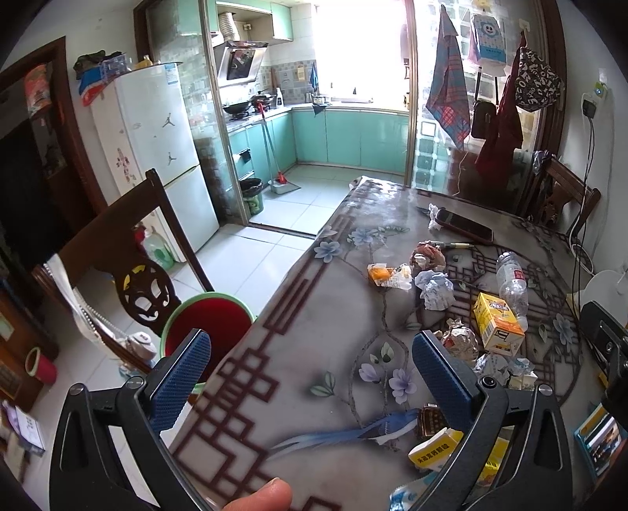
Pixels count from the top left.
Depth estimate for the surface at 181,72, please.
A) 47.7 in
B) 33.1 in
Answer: A
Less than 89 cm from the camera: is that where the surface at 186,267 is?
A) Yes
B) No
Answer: B
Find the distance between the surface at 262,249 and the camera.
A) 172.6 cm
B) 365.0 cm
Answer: A
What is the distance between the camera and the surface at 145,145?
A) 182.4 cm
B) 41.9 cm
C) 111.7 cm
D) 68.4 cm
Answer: C
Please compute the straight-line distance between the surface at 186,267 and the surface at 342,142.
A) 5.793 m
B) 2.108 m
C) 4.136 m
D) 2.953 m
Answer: B
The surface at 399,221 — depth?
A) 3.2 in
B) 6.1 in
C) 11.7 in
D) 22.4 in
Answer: D
